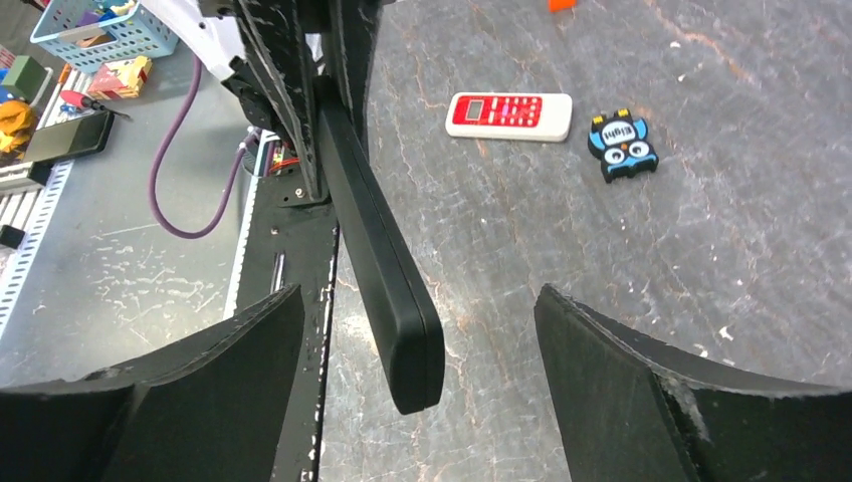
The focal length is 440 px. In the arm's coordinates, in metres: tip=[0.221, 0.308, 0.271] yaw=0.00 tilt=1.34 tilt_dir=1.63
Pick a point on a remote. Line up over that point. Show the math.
Remote: pixel (486, 115)
Where the gripper would land: (419, 291)
Gap right in the image ≈ 0.013 m
Gap up in the image ≈ 0.283 m
Image right, in the arm's axes = (cos(yaw), sin(yaw)) = (cos(0.00), sin(0.00)) = (1.000, 0.000)
Image up, in the arm's axes = (-sin(yaw), cos(yaw)) = (0.000, 1.000)
Move = gap right * image right + gap up * image up = 0.013 * (1.000, 0.000) + 0.283 * (0.000, 1.000) = (0.013, 0.283) m
New position = tip + move = (0.221, 0.308) + (0.013, 0.283) = (0.234, 0.591) m
Length of the move = sqrt(0.013^2 + 0.283^2) = 0.283 m
Lined up already (within 0.02 m)? 0.283 >= 0.02, so no
